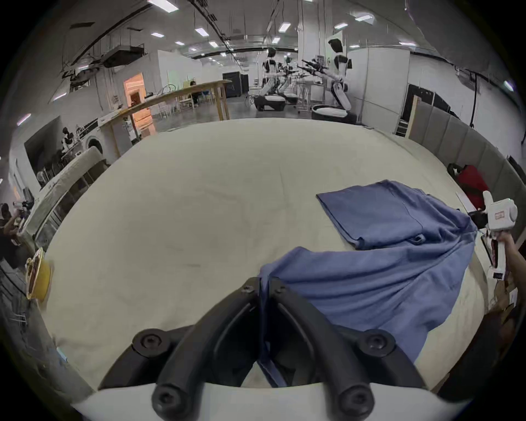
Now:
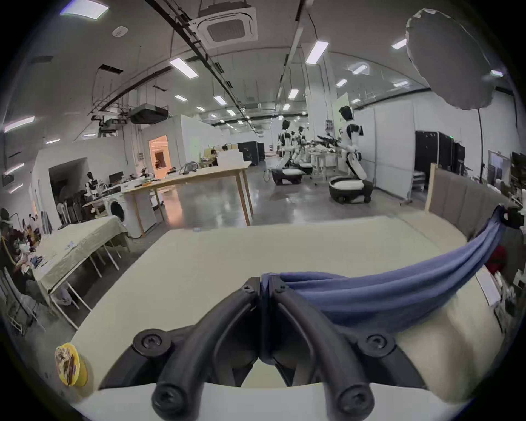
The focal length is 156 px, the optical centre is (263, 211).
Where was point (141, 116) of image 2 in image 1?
[115, 59]
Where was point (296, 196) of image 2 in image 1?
[277, 118]
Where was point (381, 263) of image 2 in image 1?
[353, 144]
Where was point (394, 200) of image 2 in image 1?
hidden
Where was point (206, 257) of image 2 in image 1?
[179, 141]
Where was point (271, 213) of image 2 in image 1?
hidden
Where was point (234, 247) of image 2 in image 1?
[207, 132]
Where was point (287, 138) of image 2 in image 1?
[272, 64]
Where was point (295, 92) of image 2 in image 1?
[287, 26]
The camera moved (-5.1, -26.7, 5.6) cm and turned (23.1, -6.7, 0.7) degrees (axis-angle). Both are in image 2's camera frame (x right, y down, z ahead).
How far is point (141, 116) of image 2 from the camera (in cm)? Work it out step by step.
Match in image 1: (115, 59)
Lens distortion: too large to triangulate
Depth ≈ 411.5 cm
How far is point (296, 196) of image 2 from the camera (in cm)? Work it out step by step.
Match in image 1: (277, 118)
Lens distortion: too large to triangulate
Depth ≈ 287.2 cm
